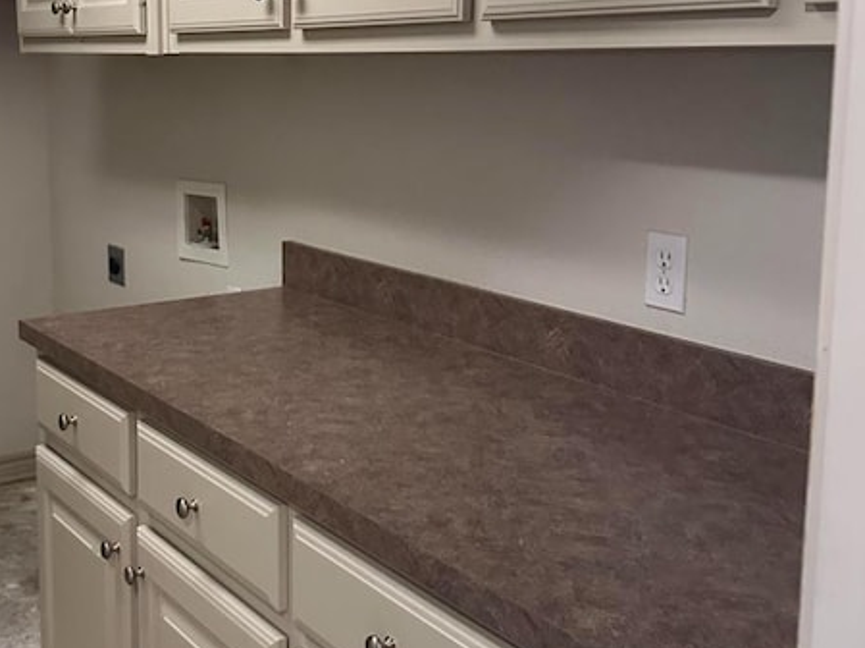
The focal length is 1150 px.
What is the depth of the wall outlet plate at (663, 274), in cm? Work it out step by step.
Edges: (667, 234), (664, 312)
Real size ≈ 11.0 cm
Size in pixels = √((667 − 664)² + (312 − 234)²) = 78 px
Distance from the camera = focal length × real size ÷ size in pixels = 1150 × 11.0 ÷ 78 = 162.2 cm
